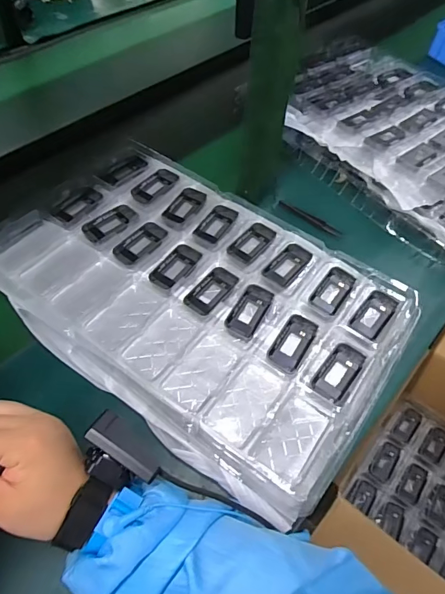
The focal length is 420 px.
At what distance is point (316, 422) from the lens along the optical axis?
43.6 cm

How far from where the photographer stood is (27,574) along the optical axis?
1.247ft

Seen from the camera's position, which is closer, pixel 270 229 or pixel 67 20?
pixel 270 229

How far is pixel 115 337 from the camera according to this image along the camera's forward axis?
47.0cm

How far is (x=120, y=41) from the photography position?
113.3cm

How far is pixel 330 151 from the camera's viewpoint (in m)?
0.667

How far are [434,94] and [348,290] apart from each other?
0.491 meters

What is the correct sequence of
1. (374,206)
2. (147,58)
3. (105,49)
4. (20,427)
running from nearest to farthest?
(20,427) → (374,206) → (105,49) → (147,58)

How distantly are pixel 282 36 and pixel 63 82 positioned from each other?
780mm

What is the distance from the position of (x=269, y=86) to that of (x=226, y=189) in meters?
0.172

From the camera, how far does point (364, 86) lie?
0.781 m

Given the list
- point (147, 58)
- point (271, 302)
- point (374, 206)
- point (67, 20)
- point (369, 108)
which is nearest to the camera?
point (271, 302)

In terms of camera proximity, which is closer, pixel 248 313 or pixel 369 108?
pixel 248 313

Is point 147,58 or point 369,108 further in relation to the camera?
point 147,58

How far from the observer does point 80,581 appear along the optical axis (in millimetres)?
315

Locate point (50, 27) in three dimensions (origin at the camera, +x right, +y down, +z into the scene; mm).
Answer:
(-383, -599, 930)

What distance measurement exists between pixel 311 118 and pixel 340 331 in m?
0.414

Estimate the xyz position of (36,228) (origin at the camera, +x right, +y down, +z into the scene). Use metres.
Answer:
(-0.249, -0.092, 0.560)

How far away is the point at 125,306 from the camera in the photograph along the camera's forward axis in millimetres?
497

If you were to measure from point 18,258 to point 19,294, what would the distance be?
0.200 ft

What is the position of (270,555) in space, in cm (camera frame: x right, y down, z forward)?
(3.9, 21.1, 34.1)

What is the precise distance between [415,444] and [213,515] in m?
0.606

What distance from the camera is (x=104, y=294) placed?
1.640 ft
